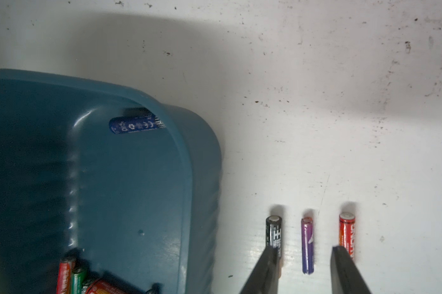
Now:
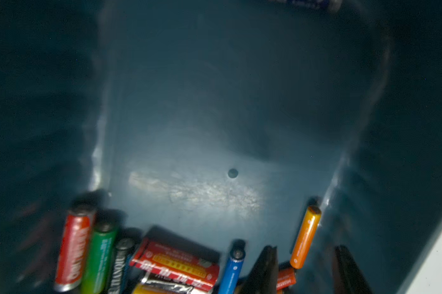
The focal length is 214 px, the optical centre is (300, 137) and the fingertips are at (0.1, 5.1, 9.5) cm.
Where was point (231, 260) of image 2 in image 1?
out of view
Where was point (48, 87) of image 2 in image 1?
[44, 197]
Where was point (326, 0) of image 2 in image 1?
[155, 125]
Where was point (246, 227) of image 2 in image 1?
[156, 272]
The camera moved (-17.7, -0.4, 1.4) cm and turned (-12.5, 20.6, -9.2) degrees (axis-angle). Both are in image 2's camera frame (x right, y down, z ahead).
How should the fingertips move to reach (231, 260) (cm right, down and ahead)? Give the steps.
In image 1: out of view, so can't triangulate
Depth by eye ≈ 13.6 cm
Right of the camera ≈ -4.4 cm
Down from the camera ≈ 7.4 cm
From the fingertips = (right, down, depth) - fingertips = (-4.4, 7.4, 13.6) - (0.1, 5.1, 9.5) = (-4.5, 2.3, 4.1) cm
Would closing now pinch that exact spot? no
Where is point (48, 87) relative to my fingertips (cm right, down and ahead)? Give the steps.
In image 1: (44, 197)
Lens distortion: small
Corrected for the turn = (44, 197) rotated by (12.5, -20.6, 9.2) degrees = (-304, 93)
Shift in x = -304 - 48 = -352 px
Pixels from centre = -304 - 300 = -604 px
Depth = (focal length * move right - pixels from centre * move ahead) / shift = (214 * (-17.7) - (-604) * 1.4) / (-352) = (-3787.8 - (-845.6)) / (-352) = -2942.2 / (-352) = 8.4 cm
Right of the camera ≈ -10.0 cm
Down from the camera ≈ -1.8 cm
From the fingertips = (right, down, depth) - fingertips = (-10.0, -1.8, 8.4) - (0.1, 5.1, 9.5) = (-10.1, -6.9, -1.1) cm
Would closing now pinch that exact spot? no
